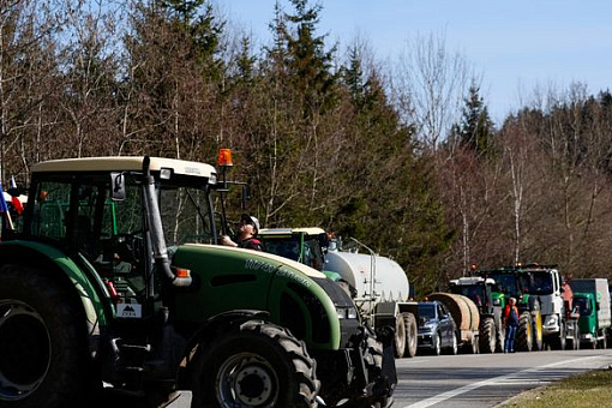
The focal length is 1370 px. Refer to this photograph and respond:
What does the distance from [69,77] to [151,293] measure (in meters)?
24.1

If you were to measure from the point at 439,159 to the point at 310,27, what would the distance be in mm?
11690

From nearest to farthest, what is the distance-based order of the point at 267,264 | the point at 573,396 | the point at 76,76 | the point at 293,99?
the point at 267,264 → the point at 573,396 → the point at 76,76 → the point at 293,99

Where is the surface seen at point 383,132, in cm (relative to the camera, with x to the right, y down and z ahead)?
(355, -327, 6274)

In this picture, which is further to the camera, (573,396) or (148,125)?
(148,125)

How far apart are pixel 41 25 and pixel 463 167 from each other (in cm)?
4598

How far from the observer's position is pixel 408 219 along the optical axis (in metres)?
59.0

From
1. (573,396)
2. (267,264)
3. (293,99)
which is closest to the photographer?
(267,264)

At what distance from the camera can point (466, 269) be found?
64.1 m

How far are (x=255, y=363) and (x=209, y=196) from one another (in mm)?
2275

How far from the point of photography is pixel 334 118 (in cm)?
5280

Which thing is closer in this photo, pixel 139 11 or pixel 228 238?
pixel 228 238

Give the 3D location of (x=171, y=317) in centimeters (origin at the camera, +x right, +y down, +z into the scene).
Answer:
(-128, 108, 1294)

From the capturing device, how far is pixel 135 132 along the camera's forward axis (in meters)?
36.7

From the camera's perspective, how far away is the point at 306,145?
47492 mm

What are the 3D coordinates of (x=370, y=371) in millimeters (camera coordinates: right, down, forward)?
(601, 1567, 12794)

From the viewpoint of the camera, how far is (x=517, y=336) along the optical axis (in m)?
44.2

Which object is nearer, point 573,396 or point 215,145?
point 573,396

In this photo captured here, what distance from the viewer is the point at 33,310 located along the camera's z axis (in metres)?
13.3

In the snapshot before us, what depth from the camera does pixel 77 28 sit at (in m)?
35.1

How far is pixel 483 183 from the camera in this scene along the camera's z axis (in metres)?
75.3

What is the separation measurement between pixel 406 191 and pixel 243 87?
11.6 m

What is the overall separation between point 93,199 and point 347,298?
8.76 ft
